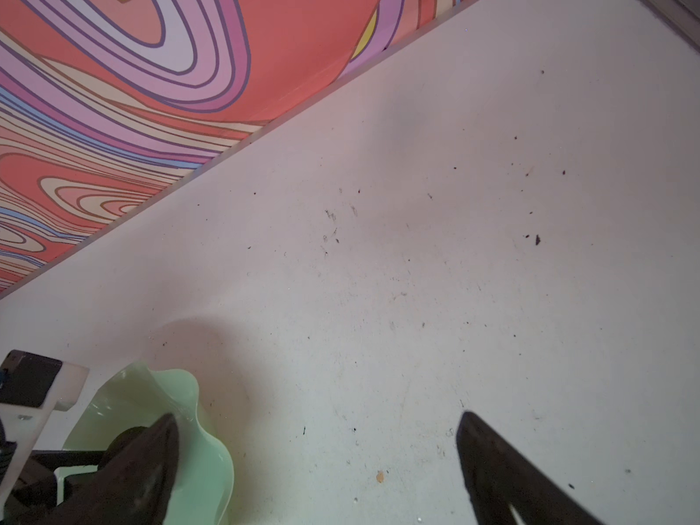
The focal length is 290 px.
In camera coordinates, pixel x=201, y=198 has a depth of 40.0 centimeters.
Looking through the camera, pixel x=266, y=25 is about 32.0 centimeters away.
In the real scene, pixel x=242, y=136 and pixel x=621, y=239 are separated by 43.6 centimeters, point to point.
